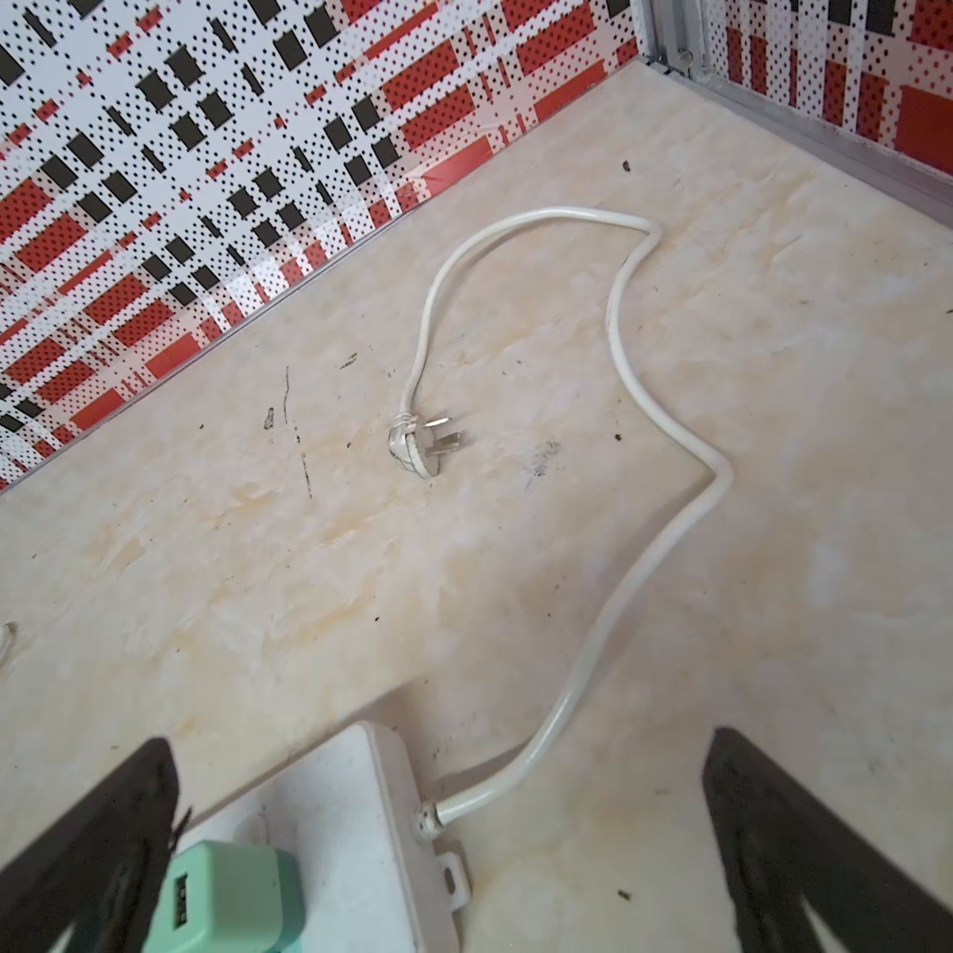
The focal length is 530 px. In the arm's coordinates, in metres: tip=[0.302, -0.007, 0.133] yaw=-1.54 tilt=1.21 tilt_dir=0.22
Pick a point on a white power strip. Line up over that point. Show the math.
White power strip: pixel (384, 895)
Spot straight below the gripper: (597, 859)
Gap right in the image ~ -0.065 m
Gap up in the image ~ -0.010 m
Image right, in the arm's axes = (cos(yaw), sin(yaw)) = (cos(-1.54), sin(-1.54)) = (0.031, -1.000)
Image up, in the arm's axes = (-sin(yaw), cos(yaw)) = (1.000, 0.031)
Move = gap right * image right + gap up * image up = -0.065 * (0.031, -1.000) + (-0.010) * (1.000, 0.031) = (-0.012, 0.065) m
New position = tip + move = (0.302, -0.007) + (-0.012, 0.065) = (0.290, 0.058) m
Length of the move = sqrt((-0.012)**2 + 0.065**2) = 0.066 m
Already lined up (within 0.02 m)? 0.066 >= 0.02, so no
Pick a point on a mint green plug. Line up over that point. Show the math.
Mint green plug: pixel (230, 895)
Spot straight below the gripper: (597, 859)
Gap right in the image ~ -0.098 m
Gap up in the image ~ -0.011 m
Image right, in the arm's axes = (cos(yaw), sin(yaw)) = (cos(-1.54), sin(-1.54)) = (0.031, -1.000)
Image up, in the arm's axes = (-sin(yaw), cos(yaw)) = (1.000, 0.031)
Move = gap right * image right + gap up * image up = -0.098 * (0.031, -1.000) + (-0.011) * (1.000, 0.031) = (-0.014, 0.098) m
New position = tip + move = (0.302, -0.007) + (-0.014, 0.098) = (0.288, 0.091) m
Length of the move = sqrt((-0.014)**2 + 0.098**2) = 0.099 m
Already lined up (within 0.02 m)? 0.099 >= 0.02, so no
